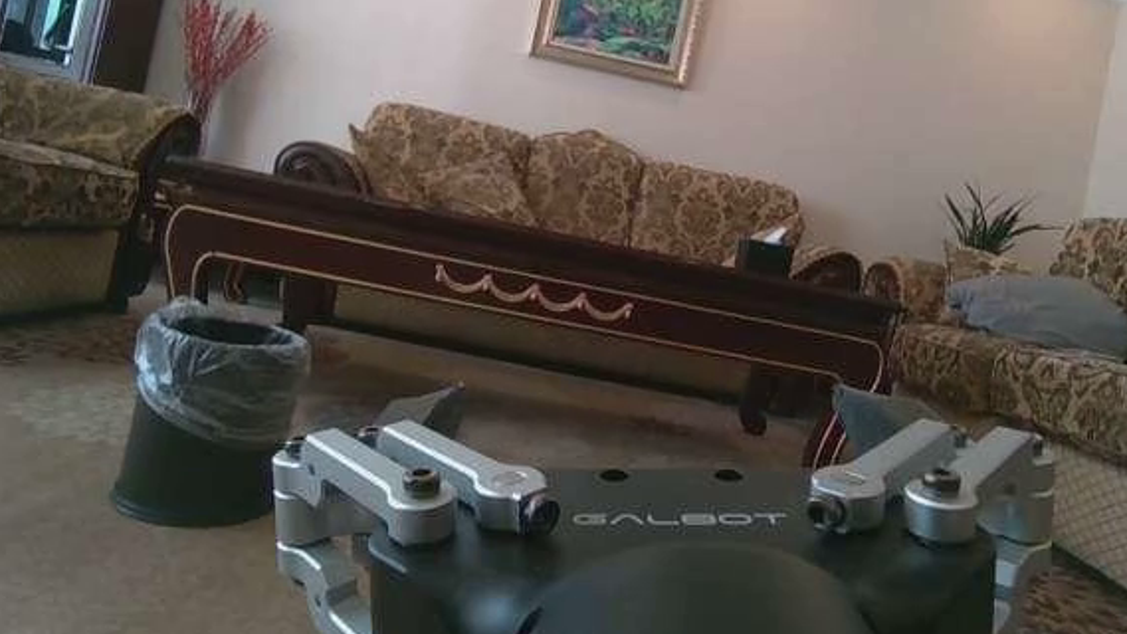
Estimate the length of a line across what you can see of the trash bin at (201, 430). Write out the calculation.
Physical size ≈ 33.6 cm
Endpoints: (175, 525), (233, 317)
Size in pixels = √((233 - 175)² + (525 - 317)²) = 216 px
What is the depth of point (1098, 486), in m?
1.636
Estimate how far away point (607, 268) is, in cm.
177.5
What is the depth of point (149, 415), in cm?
109.5
